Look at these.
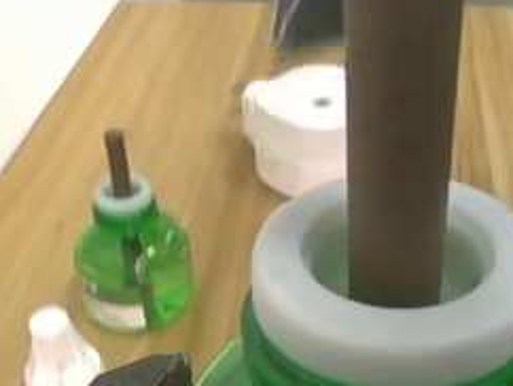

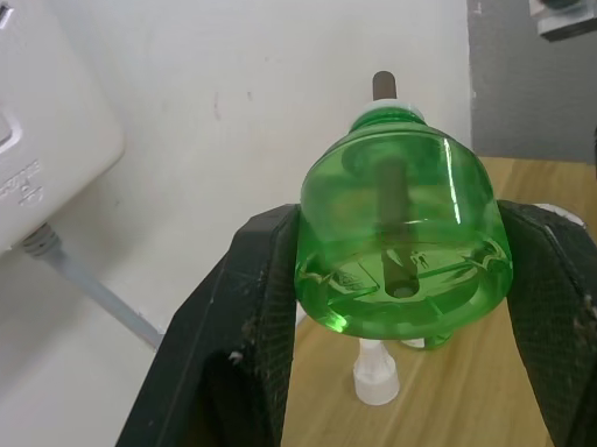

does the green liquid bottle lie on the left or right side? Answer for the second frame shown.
Right
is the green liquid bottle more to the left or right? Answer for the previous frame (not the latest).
Left
